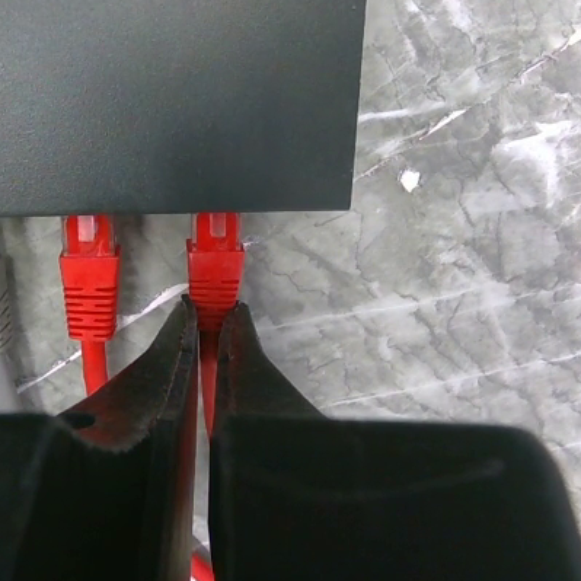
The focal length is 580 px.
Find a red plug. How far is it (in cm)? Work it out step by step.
Pixel: (91, 258)
Edges: (66, 305), (117, 305)
Span in the image = 117 − 66 = 51 px
True span ≈ 1.2 cm
Distance from the camera = focal length × true span / span in the image = 580 × 1.2 / 51 = 13.6 cm
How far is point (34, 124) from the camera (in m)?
0.11
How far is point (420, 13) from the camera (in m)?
0.14
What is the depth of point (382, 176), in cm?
15.0
